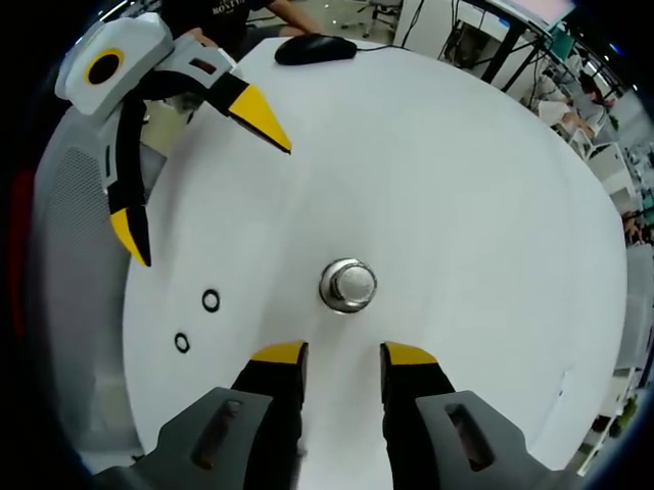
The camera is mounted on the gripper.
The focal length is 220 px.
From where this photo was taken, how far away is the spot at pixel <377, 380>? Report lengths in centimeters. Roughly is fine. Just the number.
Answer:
14
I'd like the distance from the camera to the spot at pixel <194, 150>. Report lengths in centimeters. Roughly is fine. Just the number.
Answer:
17
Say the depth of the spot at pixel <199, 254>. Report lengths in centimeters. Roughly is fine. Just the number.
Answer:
16
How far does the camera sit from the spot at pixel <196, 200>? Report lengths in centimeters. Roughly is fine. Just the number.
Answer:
16
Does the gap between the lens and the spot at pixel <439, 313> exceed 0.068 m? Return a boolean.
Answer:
True
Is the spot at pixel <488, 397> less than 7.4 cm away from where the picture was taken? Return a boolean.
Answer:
False
